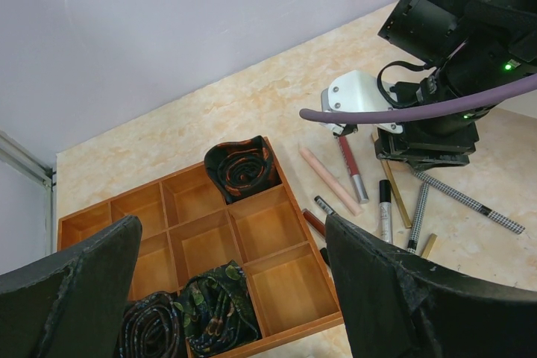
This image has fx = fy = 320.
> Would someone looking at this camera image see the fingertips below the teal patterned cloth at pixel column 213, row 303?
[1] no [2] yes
1
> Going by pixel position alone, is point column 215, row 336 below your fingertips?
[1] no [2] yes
2
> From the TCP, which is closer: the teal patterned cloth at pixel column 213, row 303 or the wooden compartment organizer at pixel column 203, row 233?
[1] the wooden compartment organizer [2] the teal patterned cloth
2
